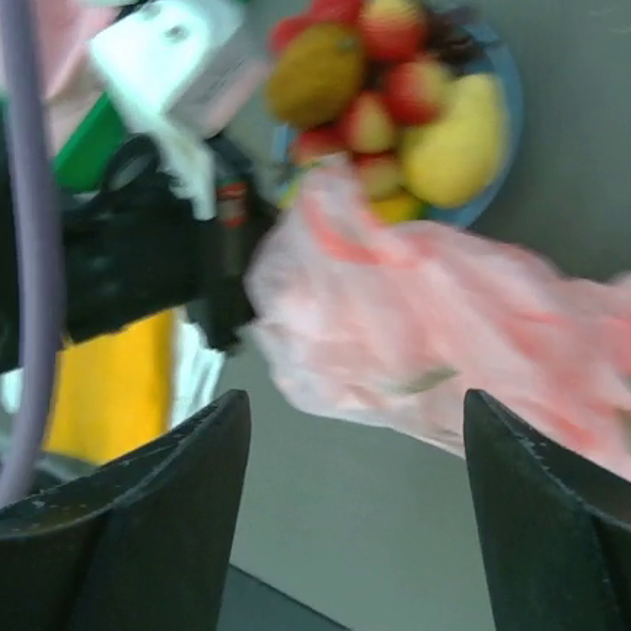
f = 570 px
Which way should the camera turn, right or left, for the blue plate at x=497, y=63 to still be visible after whatever is at the centre of the current view has left the frame? right
Starting from the centre of the picture, which direction leads away from the blue plate at x=497, y=63, right or left? left
